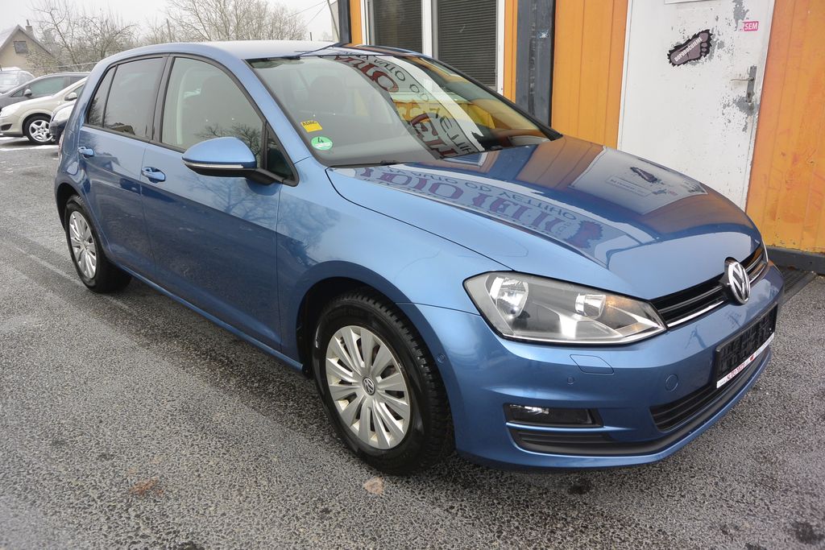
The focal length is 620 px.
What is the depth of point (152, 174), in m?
2.66
